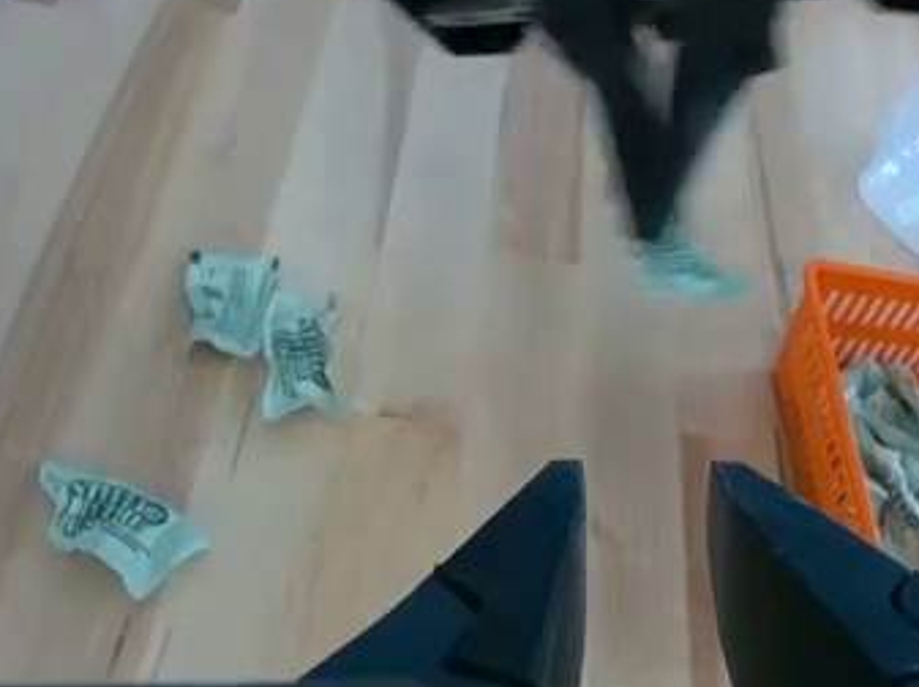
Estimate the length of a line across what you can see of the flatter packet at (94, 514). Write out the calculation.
Real size ≈ 5.3 cm
Edge pixels: (39, 479), (174, 566)
Size in the image = √((174 - 39)² + (566 - 479)²) = 161 px
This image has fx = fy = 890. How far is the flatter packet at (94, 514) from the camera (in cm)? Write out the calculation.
Distance = focal length · real size / size in the image = 890 · 5.3 / 161 = 29.3 cm
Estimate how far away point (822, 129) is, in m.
0.509
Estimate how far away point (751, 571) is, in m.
0.087
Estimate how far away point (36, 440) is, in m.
0.289
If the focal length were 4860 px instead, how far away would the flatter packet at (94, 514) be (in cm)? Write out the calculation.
Distance = focal length · real size / size in the image = 4860 · 5.3 / 161 = 160.0 cm
